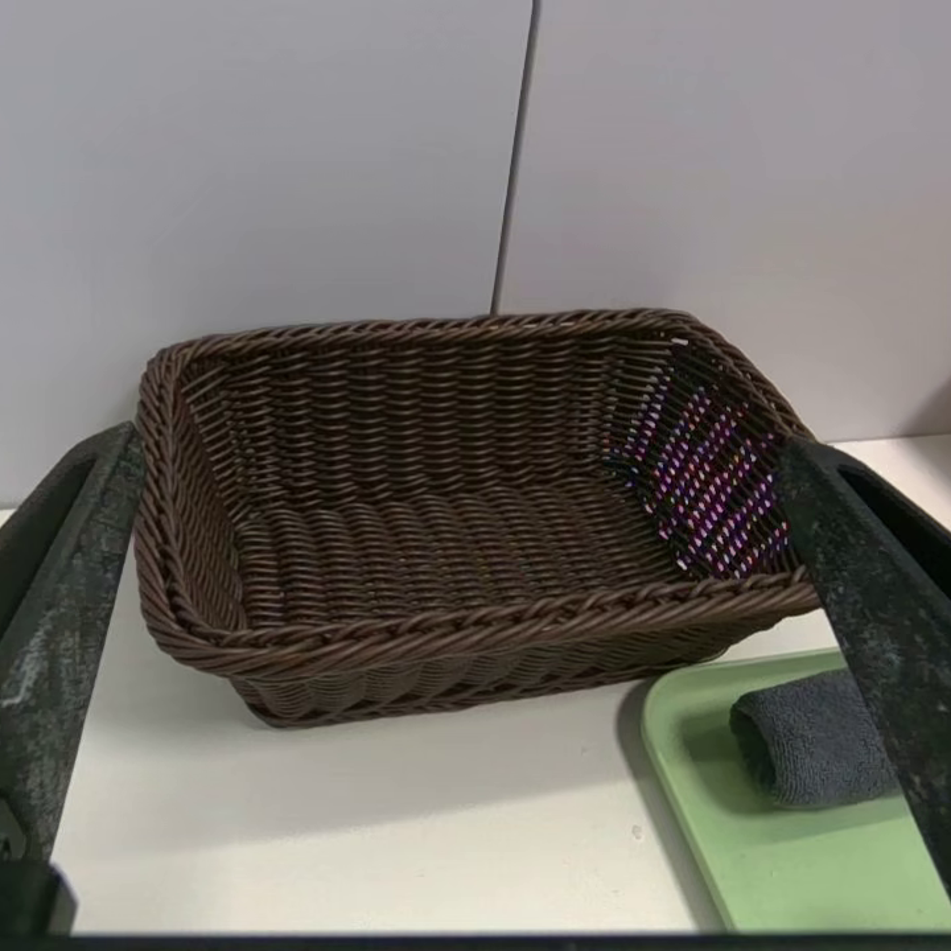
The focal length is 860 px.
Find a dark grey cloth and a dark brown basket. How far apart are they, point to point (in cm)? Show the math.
Dark grey cloth: pixel (811, 748), depth ~ 32.9 cm
Dark brown basket: pixel (460, 519), depth ~ 46.8 cm
Offset across the image ~ 15.0 cm
Depth offset = 46.8 - 32.9 = 13.9 cm
Straight-line distance = sqrt(offset across the image**2 + depth offset**2) = sqrt(15.0**2 + 13.9**2) = 20.5 cm
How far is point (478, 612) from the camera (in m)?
0.305
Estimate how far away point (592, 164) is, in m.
0.404
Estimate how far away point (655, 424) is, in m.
0.474
